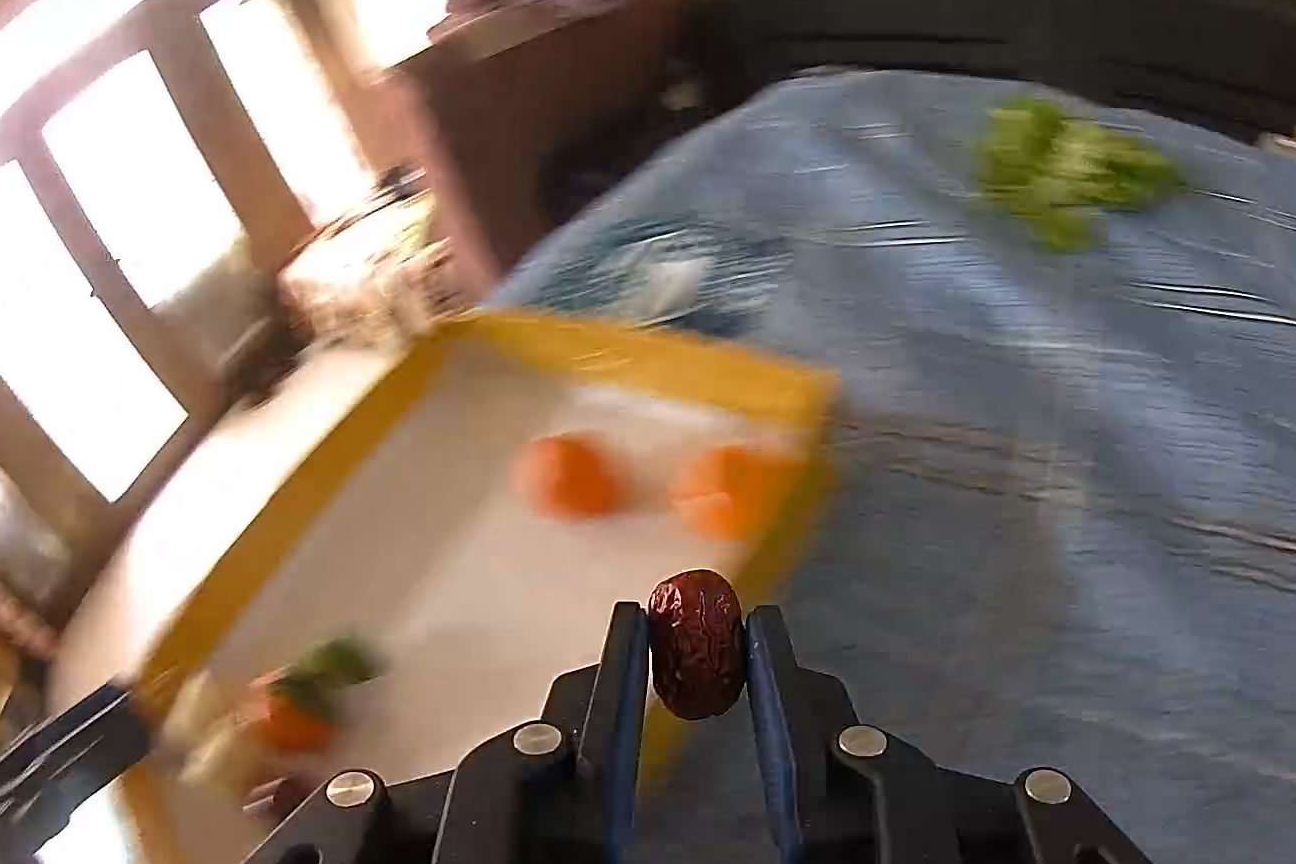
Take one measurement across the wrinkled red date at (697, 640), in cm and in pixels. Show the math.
Actual size ≈ 2.9 cm
Edges: (691, 570), (705, 719)
Size in pixels = √((705 − 691)² + (719 − 570)²) = 150 px
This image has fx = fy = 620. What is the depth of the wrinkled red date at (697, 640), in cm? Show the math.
Depth = focal length × actual size ÷ size in pixels = 620 × 2.9 ÷ 150 = 12.0 cm
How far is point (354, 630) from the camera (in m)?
0.231
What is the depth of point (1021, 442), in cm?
20.5
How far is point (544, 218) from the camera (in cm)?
130.5
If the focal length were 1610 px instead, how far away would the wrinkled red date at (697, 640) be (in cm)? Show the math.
Depth = focal length × actual size ÷ size in pixels = 1610 × 2.9 ÷ 150 = 31.1 cm
